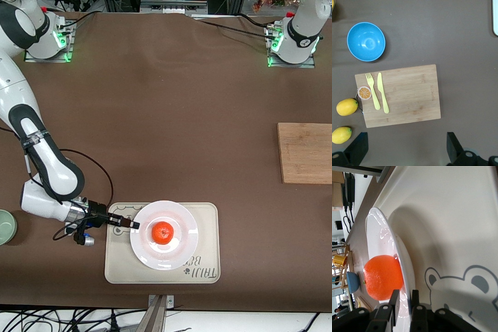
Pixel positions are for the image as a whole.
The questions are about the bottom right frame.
Current distance from fingertips to the tray near 448,217? (in mm) Write numbers in words.

One hundred seven millimetres

Current distance from fingertips to the plate near 378,235? (in mm) Write numbers in words.

One hundred sixty millimetres

Current distance from fingertips to the orange near 382,276? (in mm) Write numbers in words.

Fifty-five millimetres

